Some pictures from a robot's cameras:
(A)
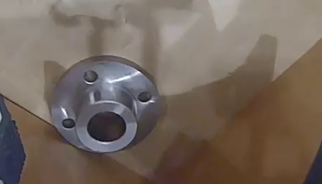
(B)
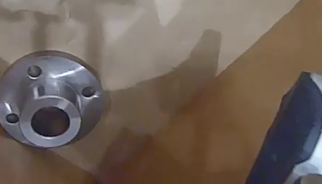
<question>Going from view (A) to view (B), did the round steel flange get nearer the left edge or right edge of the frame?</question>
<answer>left edge</answer>
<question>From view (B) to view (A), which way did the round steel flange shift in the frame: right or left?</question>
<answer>right</answer>
